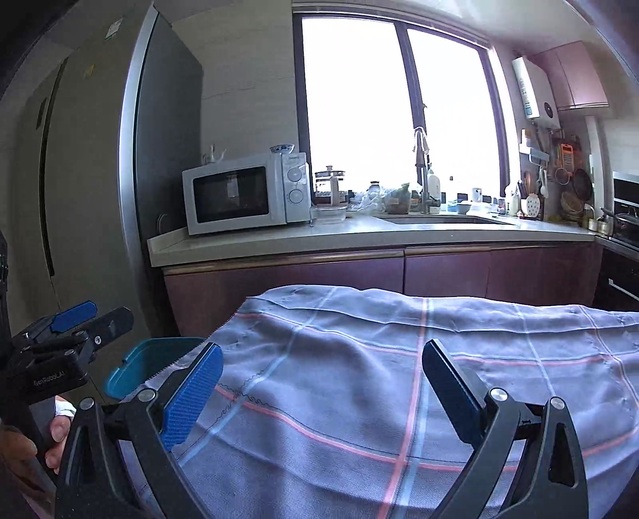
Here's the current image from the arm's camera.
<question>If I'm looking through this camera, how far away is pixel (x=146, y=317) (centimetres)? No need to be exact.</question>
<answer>~60 cm.</answer>
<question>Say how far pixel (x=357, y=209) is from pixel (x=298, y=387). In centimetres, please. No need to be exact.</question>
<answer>~102 cm.</answer>
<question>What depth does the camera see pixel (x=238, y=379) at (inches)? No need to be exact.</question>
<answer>~10 in.</answer>
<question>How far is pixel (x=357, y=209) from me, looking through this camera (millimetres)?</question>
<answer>~1138 mm.</answer>
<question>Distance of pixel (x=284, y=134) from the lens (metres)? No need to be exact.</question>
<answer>~1.06 m.</answer>
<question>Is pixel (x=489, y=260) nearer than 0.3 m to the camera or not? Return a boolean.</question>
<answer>False</answer>
